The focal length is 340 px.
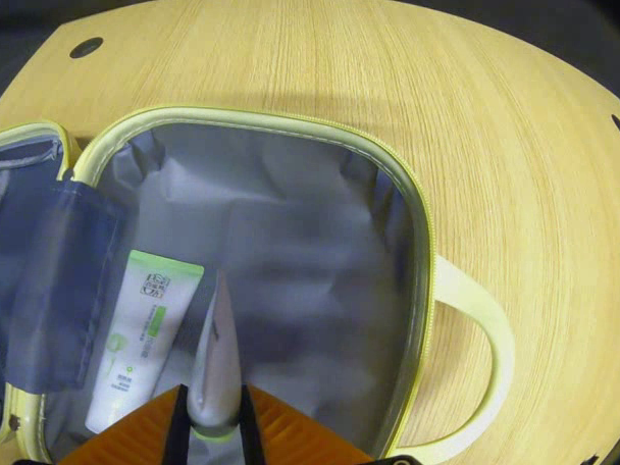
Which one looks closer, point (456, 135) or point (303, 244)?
point (303, 244)

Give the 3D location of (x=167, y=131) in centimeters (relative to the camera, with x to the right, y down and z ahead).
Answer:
(-10.0, -8.8, 21.5)

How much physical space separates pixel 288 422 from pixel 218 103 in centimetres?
31.4

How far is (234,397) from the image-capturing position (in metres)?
0.115

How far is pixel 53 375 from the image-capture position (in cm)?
14.1

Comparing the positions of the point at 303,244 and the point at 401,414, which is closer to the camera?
the point at 401,414

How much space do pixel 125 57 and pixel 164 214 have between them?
286 mm

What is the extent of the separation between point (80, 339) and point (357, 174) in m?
0.227

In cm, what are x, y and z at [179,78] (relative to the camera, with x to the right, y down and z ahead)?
(-13.0, -20.1, 31.1)

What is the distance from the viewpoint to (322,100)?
30.8cm

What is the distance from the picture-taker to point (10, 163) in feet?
0.694

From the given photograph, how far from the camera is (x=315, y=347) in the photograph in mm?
202

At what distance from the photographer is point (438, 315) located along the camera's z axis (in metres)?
0.252

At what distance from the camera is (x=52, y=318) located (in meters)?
0.148

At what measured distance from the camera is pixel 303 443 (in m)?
0.090

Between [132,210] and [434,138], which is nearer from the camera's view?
[132,210]

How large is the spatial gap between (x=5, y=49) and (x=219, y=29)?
0.410 m

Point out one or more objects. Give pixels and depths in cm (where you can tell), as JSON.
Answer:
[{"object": "pale tube", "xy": [215, 357], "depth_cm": 12.3}, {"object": "wooden worktop", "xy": [521, 163]}]
